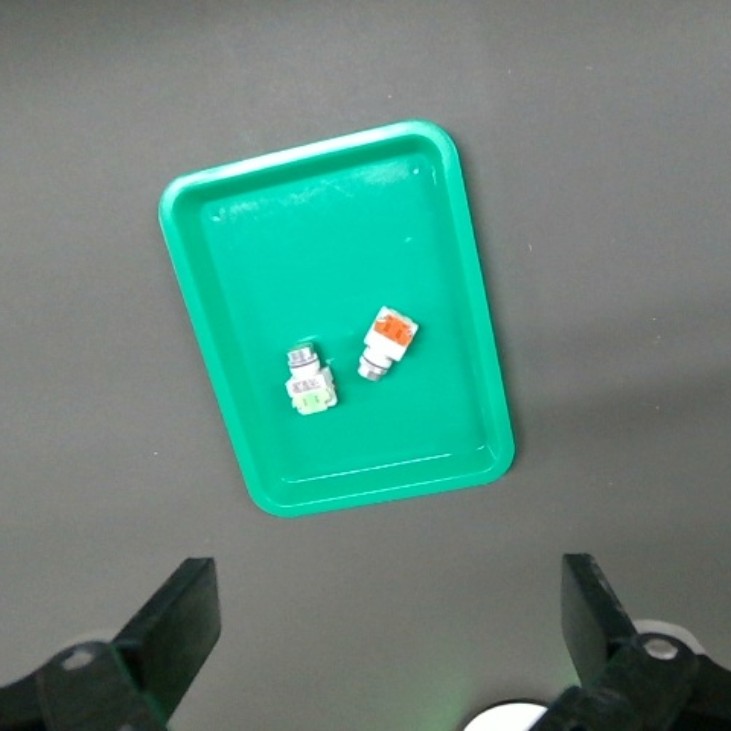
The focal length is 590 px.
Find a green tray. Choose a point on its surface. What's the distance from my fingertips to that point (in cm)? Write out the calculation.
Where the fingertips would meet: at (392, 595), depth ≈ 16.4 cm
Green tray: at (291, 242), depth ≈ 53.6 cm
Ahead = object depth - fingertip depth = 53.6 - 16.4 = 37.2 cm
Right of the fingertips ≈ -11.5 cm
Down from the fingertips ≈ -18.0 cm
Straight-line distance = √(ahead² + right² + down²) = √(37.2² + (-11.5)² + (-18.0)²) = 42.9 cm
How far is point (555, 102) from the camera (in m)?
0.49
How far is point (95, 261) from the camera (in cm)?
55.0
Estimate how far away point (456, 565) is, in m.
0.62
